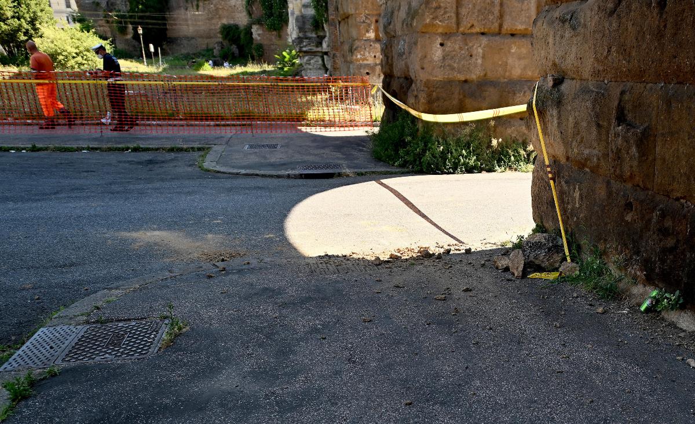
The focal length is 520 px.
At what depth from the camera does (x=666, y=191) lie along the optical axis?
2.86 meters

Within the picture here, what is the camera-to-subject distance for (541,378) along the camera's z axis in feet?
8.58

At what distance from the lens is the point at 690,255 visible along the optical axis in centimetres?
273

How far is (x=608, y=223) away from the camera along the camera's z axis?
11.1 feet

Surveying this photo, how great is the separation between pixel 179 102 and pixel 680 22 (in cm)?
1515

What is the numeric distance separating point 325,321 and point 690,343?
79.9 inches

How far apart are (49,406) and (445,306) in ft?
7.64

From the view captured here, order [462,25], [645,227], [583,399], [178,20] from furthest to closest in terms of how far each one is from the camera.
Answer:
[178,20] → [462,25] → [645,227] → [583,399]

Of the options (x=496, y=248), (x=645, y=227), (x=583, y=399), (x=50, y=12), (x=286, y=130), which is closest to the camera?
(x=583, y=399)

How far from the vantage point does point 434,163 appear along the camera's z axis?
8289 millimetres

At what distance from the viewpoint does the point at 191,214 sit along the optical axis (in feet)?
20.8

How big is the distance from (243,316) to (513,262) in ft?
6.67

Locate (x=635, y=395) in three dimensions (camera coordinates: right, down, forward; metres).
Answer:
(1.34, 0.85, 2.44)

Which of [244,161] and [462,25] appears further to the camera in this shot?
[244,161]

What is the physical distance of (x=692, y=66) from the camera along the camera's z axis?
2.59 meters

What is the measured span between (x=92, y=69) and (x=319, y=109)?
12.7 m

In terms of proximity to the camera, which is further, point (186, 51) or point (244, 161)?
point (186, 51)

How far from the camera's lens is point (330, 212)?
20.9 ft

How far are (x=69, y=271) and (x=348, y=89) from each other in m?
11.4

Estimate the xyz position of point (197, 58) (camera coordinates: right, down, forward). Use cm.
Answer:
(-1164, -1187, 4062)

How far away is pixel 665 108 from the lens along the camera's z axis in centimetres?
279

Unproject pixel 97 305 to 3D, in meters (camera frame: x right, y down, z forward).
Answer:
(-1.78, 0.66, 3.72)
